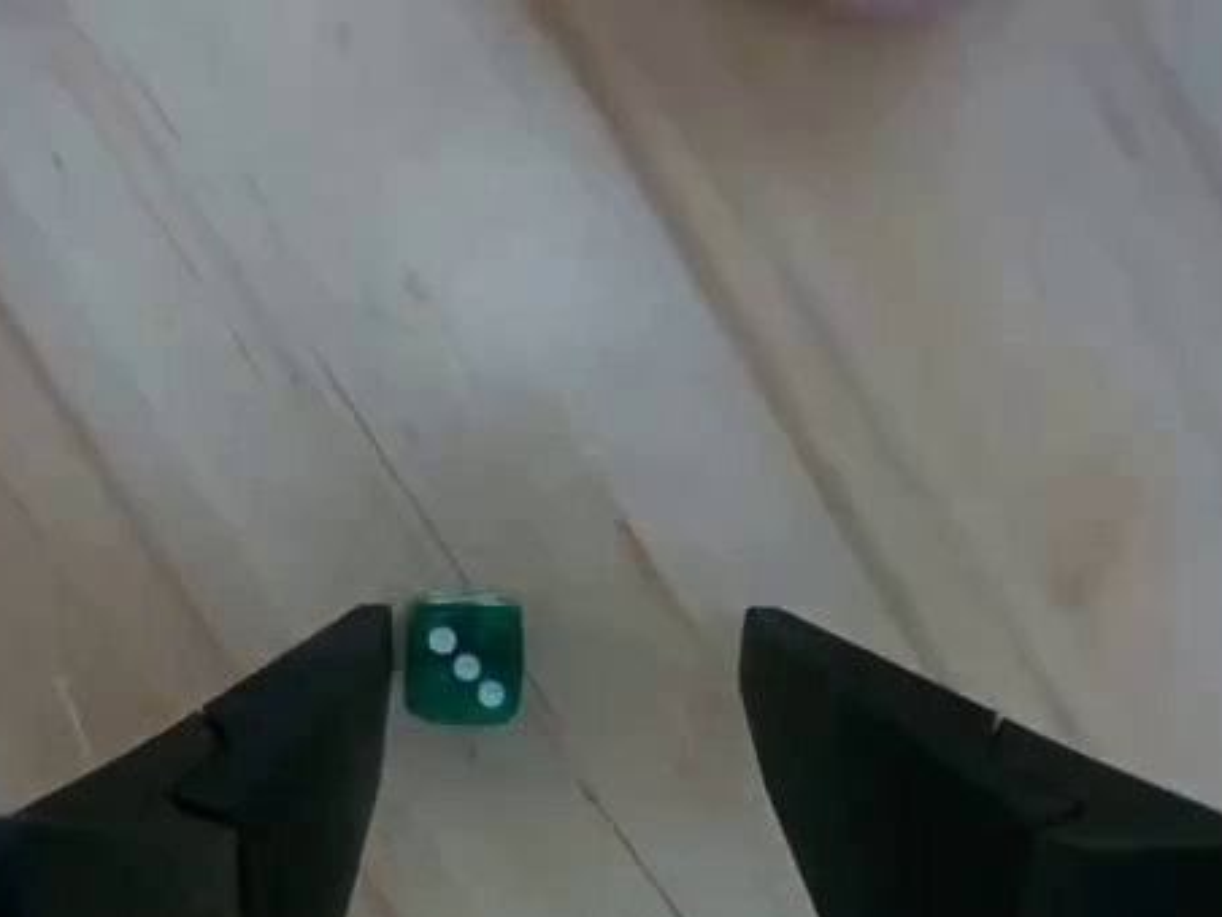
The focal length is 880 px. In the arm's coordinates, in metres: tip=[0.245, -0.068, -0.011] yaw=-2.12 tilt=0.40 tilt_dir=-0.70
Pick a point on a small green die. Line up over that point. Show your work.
Small green die: at (466, 664)
Going straight down, the gripper lands at: (561, 633)
Gap right in the image ≈ -0.013 m
Gap up in the image ≈ -0.002 m
Image right, in the arm's axes = (cos(yaw), sin(yaw)) = (cos(-2.12), sin(-2.12)) = (-0.522, -0.853)
Image up, in the arm's axes = (-sin(yaw), cos(yaw)) = (0.853, -0.522)
Move = gap right * image right + gap up * image up = -0.013 * (-0.522, -0.853) + (-0.002) * (0.853, -0.522) = (0.005, 0.012) m
New position = tip + move = (0.245, -0.068) + (0.005, 0.012) = (0.250, -0.056) m
Distance to move = sqrt(0.005^2 + 0.012^2) = 0.013 m
Lined up already (within 0.02 m)? 0.013 < 0.02, so yes
